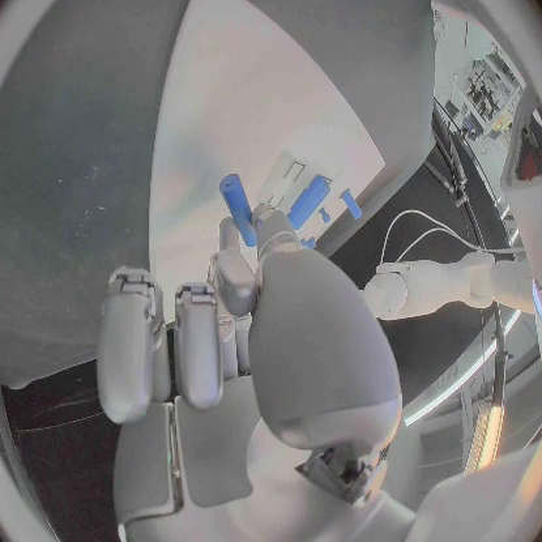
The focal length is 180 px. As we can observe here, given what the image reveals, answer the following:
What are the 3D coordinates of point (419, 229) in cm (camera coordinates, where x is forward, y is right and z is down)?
(58.2, 63.0, -14.0)

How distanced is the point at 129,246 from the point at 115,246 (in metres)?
0.014

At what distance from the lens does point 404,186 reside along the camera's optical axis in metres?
0.590

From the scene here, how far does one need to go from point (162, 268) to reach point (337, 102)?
229mm

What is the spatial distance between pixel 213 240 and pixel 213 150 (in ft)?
0.328

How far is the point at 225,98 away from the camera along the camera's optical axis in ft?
0.285

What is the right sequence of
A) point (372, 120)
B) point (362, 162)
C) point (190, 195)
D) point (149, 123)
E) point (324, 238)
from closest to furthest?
1. point (149, 123)
2. point (190, 195)
3. point (372, 120)
4. point (362, 162)
5. point (324, 238)

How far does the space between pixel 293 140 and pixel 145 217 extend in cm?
14.1

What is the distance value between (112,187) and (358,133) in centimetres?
25.6

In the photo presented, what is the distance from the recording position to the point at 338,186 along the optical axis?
10.27 inches

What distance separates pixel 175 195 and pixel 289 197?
0.389 ft

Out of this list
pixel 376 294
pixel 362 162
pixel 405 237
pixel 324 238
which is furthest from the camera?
pixel 405 237

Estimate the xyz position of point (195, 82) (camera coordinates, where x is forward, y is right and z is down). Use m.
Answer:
(0.070, -0.041, -0.083)

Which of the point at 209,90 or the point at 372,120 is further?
the point at 372,120

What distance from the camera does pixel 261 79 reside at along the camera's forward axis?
87mm

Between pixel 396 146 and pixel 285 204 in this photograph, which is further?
pixel 396 146

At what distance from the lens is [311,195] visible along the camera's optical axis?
18.7 centimetres

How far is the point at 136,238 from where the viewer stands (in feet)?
0.429

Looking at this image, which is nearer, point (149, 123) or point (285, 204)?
point (149, 123)

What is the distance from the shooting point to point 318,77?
10.2 centimetres

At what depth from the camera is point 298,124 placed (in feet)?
0.432

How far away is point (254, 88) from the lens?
3.54 inches

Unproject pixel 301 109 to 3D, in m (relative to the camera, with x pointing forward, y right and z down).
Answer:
(0.120, 0.025, -0.106)
